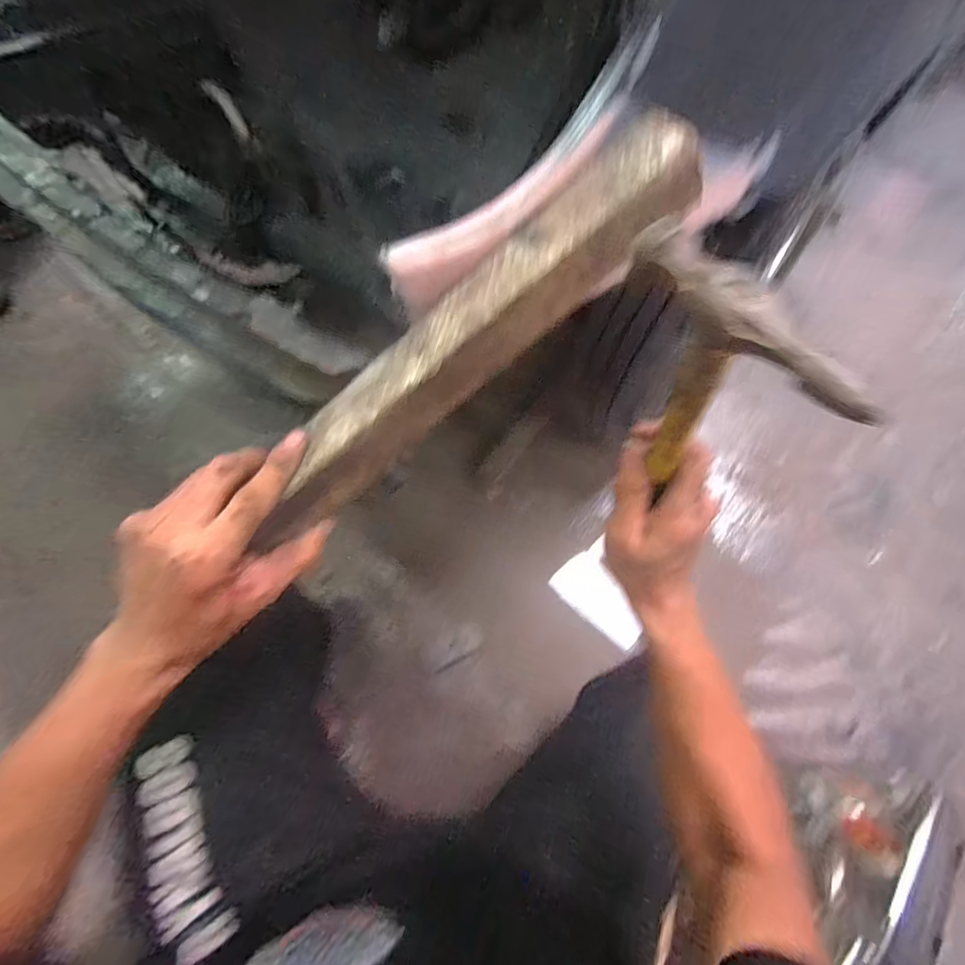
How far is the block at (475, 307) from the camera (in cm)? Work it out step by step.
Edges: (251, 539), (699, 140)
True size: about 35.7 cm
Apparent size = sqrt((699 - 251)^2 + (539 - 140)^2) = 600 px
Focal length: about 470 px
Depth = focal length * true size / apparent size = 470 * 35.7 / 600 = 28.0 cm
